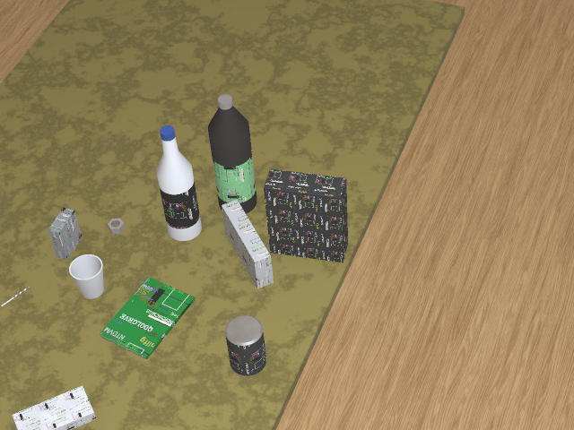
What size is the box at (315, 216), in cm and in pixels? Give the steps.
True size ≈ 17.3 cm
Opposite edges: (265, 210), (347, 220)
Apparent size = sqrt((347 - 265)^2 + (220 - 210)^2) = 83 px
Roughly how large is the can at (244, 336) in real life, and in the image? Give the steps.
True size ≈ 12.4 cm
Opposite edges: (241, 315), (250, 375)
Apparent size = sqrt((250 - 241)^2 + (375 - 315)^2) = 61 px
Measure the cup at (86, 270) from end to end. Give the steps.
True size ≈ 9.1 cm
Opposite edges: (80, 257), (99, 295)
Apparent size = sqrt((99 - 80)^2 + (295 - 257)^2) = 42 px
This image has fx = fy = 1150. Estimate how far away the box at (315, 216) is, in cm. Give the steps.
Distance from the camera = focal length * true size / apparent size = 1150 * 17.3 / 83 = 239.7 cm
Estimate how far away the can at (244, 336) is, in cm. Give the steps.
Distance from the camera = focal length * true size / apparent size = 1150 * 12.4 / 61 = 233.8 cm
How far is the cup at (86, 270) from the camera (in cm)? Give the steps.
Distance from the camera = focal length * true size / apparent size = 1150 * 9.1 / 42 = 249.2 cm
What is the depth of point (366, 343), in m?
3.452
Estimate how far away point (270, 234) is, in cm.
247.6
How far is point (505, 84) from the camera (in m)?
4.205
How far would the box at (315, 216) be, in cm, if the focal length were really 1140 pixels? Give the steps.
Distance from the camera = focal length * true size / apparent size = 1140 * 17.3 / 83 = 237.6 cm
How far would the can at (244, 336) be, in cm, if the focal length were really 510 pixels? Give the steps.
Distance from the camera = focal length * true size / apparent size = 510 * 12.4 / 61 = 103.7 cm
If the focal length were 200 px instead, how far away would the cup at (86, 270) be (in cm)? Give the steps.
Distance from the camera = focal length * true size / apparent size = 200 * 9.1 / 42 = 43.3 cm
